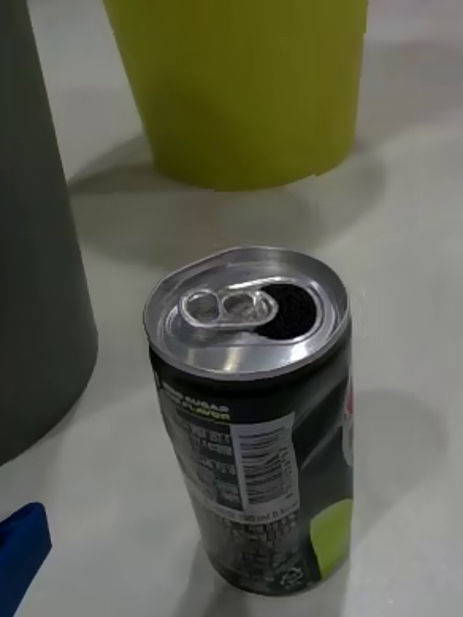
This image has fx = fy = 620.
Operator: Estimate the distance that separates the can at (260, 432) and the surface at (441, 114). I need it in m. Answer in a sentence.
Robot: My estimate is 0.428 m.
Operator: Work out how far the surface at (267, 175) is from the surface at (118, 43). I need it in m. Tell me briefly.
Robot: Looks like 0.128 m.
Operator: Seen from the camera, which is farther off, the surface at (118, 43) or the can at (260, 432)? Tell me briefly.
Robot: Looks like the surface at (118, 43).
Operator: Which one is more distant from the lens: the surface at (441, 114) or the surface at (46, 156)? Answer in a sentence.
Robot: The surface at (441, 114), it's more distant.
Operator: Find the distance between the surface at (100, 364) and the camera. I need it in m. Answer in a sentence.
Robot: The surface at (100, 364) sits about 0.307 m away.
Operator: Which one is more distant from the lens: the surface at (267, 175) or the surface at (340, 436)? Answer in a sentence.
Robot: The surface at (267, 175) sits farther back.
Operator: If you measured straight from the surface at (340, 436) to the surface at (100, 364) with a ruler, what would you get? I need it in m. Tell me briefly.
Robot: Approximately 0.167 m.
